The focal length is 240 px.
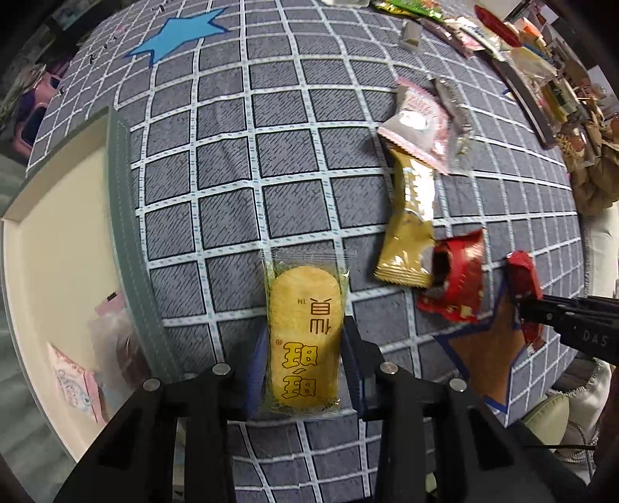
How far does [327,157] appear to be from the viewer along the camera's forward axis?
5.26 inches

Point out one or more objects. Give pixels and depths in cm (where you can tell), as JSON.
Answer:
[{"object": "yellow rice cracker", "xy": [304, 332], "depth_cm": 10.8}, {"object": "gold packet", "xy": [407, 228], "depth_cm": 12.9}, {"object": "pink packet", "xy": [73, 379]}, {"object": "crumpled red packet", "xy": [458, 279], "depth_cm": 12.3}, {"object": "blue star", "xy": [178, 35]}]

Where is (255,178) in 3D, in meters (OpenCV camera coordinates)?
(-0.028, -0.049, 0.129)

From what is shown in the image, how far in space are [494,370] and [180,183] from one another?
0.274m

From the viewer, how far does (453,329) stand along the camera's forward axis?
0.137 m

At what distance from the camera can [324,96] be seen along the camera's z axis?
0.136 meters

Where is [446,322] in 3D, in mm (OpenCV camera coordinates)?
(95, 40, 137)

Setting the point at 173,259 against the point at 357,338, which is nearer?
the point at 357,338

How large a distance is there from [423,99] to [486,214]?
0.100m

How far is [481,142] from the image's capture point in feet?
0.484

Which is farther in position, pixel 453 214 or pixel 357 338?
pixel 453 214

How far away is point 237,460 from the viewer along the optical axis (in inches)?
4.68

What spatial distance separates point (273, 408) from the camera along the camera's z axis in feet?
0.357

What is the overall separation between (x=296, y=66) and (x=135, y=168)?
13.9cm

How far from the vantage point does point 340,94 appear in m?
0.137

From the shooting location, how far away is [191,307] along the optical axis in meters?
0.123

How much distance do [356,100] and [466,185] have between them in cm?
10.3

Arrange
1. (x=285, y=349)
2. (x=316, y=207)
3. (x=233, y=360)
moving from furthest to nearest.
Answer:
1. (x=316, y=207)
2. (x=285, y=349)
3. (x=233, y=360)
